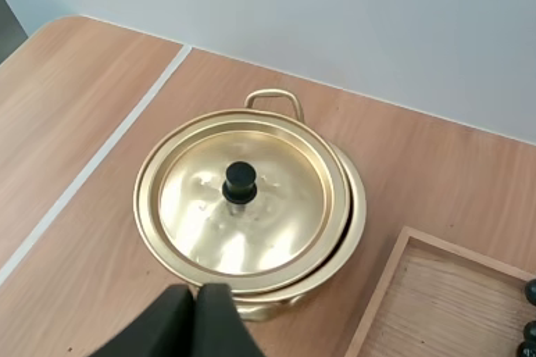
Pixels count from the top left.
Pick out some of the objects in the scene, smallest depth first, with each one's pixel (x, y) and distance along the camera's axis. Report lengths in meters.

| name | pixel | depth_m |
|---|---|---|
| gold metal pot | [265, 306] | 0.380 |
| gold pot lid | [247, 200] | 0.418 |

